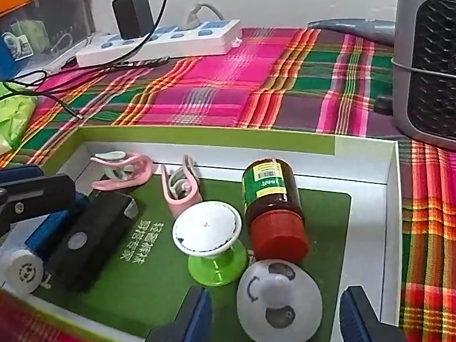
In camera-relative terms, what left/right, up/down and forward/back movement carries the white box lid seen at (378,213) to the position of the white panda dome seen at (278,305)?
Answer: Left 6 centimeters, down 4 centimeters, back 6 centimeters.
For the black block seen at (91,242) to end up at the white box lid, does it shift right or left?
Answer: Right.
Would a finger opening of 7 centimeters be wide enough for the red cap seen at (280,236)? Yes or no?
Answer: Yes.
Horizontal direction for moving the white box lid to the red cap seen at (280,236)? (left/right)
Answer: Left.
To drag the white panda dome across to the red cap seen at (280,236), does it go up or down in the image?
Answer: Up.
